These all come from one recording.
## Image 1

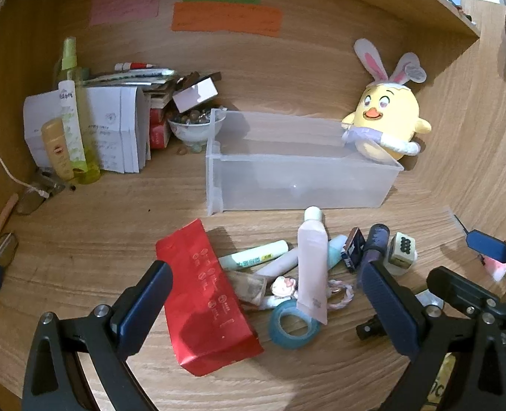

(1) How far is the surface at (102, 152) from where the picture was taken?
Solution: ~11.3 in.
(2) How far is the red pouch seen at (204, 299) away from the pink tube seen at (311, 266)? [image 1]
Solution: ~3.7 in.
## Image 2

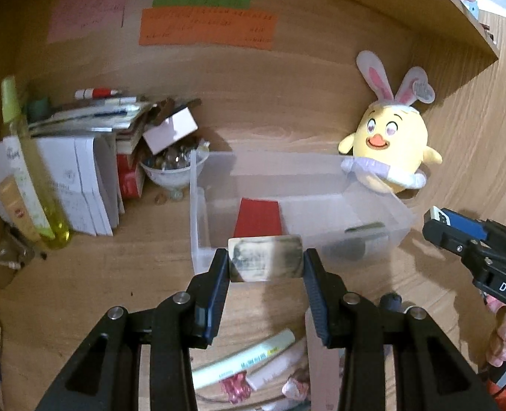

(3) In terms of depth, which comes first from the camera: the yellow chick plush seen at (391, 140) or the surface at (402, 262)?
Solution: The surface at (402, 262).
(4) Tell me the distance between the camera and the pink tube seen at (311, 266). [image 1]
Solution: ~7.3 in.
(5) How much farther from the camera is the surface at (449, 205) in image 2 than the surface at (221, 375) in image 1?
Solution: 7.3 in.
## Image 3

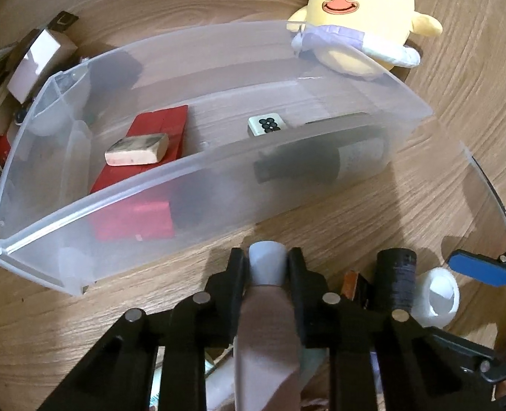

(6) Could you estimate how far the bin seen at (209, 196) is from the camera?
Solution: ~3.6 in.
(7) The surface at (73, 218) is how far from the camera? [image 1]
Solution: ~9.0 in.
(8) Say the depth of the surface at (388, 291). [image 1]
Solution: ~3.0 in.
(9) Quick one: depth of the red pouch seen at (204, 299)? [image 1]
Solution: ~5.9 in.
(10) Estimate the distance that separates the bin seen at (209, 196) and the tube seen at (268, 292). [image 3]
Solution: ~2.0 in.
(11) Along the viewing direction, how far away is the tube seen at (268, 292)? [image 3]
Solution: ~4.0 in.
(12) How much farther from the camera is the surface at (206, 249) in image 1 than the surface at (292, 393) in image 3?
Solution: 4.6 in.
